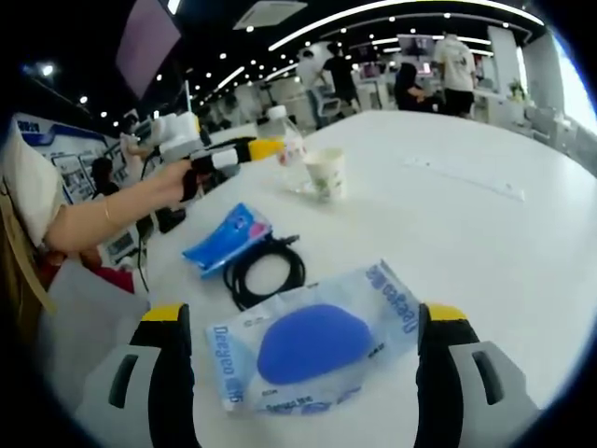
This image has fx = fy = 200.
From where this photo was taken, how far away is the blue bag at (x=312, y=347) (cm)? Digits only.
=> 15
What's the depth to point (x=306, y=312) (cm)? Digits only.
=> 19
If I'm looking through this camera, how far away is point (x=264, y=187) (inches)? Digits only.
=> 19
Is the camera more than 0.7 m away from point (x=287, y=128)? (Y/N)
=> N
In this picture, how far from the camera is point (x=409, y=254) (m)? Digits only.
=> 0.21
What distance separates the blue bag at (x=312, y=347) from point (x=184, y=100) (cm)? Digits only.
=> 76
